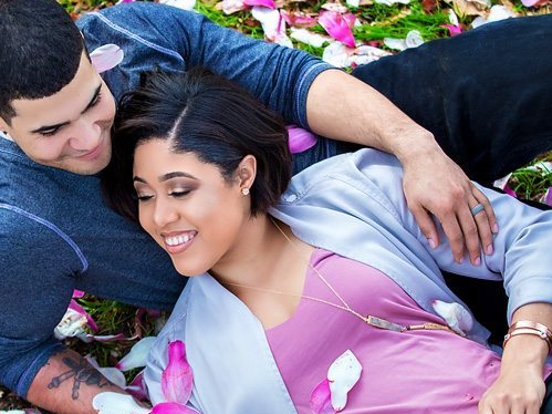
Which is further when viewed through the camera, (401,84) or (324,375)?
(401,84)

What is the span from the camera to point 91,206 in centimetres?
219

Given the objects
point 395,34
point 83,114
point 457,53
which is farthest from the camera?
point 395,34

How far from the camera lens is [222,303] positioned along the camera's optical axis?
2.11 metres

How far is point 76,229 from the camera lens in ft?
7.09

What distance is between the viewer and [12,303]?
2.16 m

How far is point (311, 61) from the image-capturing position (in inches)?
97.6

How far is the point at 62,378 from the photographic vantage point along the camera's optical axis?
2.38m

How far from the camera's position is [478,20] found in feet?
10.6

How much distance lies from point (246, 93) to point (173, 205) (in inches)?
15.7

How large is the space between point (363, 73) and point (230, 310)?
0.83m

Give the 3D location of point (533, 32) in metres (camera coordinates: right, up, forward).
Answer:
(0.67, 0.46, 2.29)

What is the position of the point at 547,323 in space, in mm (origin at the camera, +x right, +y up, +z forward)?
(625, -270, 2004)

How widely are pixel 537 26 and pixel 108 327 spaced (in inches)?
60.7

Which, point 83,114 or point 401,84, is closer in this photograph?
point 83,114

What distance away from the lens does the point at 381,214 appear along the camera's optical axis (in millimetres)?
2169

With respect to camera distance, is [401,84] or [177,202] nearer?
[177,202]

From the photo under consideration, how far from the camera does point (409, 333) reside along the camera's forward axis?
2.04 meters

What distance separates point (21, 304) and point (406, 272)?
97 centimetres

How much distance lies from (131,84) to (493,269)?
1.05 metres

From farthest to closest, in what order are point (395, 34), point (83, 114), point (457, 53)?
point (395, 34) > point (457, 53) > point (83, 114)

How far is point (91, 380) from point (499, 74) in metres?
1.38

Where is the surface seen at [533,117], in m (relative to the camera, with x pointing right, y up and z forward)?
(0.67, 0.23, 2.27)
